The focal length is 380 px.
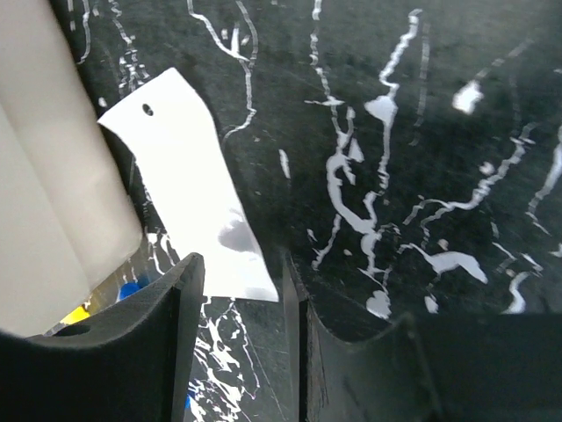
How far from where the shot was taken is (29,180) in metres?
0.146

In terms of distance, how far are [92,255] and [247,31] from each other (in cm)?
12.1

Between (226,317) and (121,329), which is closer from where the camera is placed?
(121,329)

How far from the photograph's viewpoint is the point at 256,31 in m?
0.116

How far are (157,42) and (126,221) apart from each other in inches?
3.56

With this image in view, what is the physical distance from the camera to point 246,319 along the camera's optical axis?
19.1cm

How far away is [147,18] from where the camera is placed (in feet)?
0.450

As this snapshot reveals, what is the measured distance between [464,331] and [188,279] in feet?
0.307

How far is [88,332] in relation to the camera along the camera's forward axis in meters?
0.067

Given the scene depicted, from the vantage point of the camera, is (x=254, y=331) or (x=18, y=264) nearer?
(x=18, y=264)

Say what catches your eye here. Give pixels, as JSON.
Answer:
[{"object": "small clear bag", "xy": [187, 193]}]

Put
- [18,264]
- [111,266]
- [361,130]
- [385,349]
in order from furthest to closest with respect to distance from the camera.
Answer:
1. [111,266]
2. [18,264]
3. [361,130]
4. [385,349]

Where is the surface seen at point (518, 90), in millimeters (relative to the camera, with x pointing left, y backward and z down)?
(-53, -87, -27)

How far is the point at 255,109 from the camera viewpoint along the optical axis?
0.423 ft

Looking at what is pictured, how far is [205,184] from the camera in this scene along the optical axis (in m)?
0.156

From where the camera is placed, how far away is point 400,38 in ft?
0.312

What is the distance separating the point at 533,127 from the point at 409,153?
0.029 meters

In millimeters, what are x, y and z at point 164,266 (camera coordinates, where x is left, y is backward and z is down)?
(67, -214, 32)
